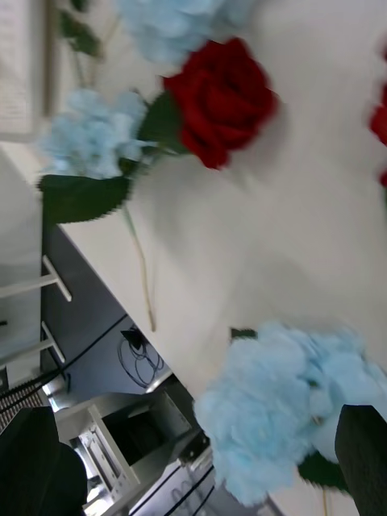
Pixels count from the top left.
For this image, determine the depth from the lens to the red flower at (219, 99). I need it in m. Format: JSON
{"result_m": 0.22}

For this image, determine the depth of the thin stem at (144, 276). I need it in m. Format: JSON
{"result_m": 0.46}

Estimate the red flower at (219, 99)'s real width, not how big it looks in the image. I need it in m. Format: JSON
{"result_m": 0.08}

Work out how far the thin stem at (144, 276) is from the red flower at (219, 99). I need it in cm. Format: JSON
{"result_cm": 29}

